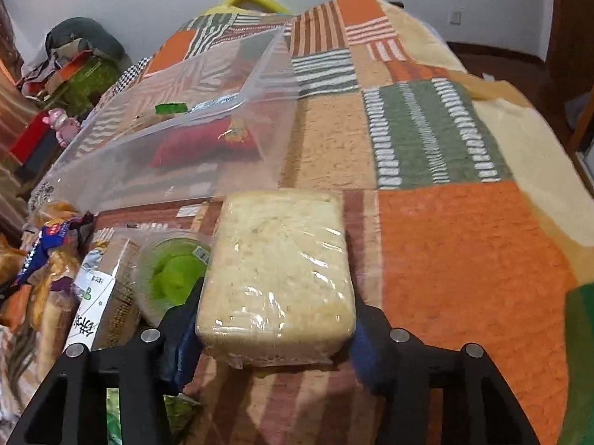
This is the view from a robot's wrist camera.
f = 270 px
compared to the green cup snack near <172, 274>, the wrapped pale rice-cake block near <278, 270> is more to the right in this shot.
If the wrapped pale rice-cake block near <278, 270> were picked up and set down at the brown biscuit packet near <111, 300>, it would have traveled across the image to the left.
